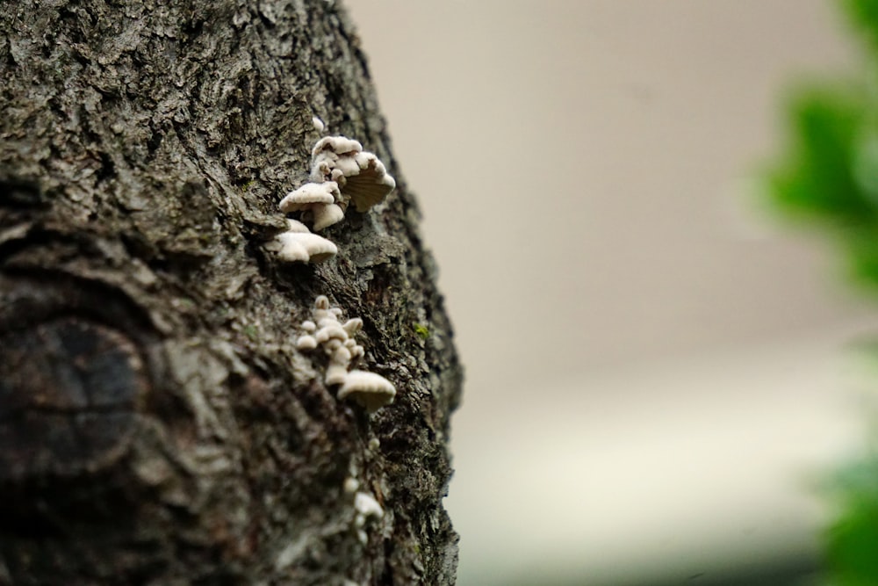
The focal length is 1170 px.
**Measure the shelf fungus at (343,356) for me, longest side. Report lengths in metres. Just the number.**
0.030

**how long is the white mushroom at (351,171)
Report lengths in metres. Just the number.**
0.026

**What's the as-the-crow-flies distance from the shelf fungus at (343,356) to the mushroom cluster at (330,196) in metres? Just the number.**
0.055

